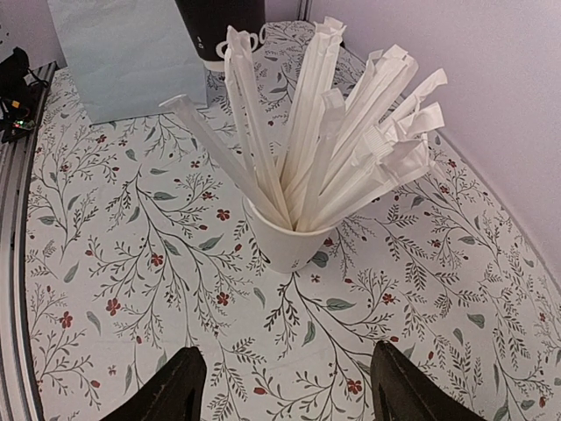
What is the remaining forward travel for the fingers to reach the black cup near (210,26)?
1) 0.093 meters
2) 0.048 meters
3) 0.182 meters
3
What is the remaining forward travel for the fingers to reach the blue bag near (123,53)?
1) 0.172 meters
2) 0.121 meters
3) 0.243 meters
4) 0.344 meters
4
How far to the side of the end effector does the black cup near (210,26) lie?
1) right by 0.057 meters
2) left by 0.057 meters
2
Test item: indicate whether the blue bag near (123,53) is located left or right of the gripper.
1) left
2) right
1
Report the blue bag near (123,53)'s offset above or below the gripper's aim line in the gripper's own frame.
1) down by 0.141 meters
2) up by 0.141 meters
2
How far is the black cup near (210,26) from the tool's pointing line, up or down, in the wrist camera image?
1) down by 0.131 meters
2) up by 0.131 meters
2
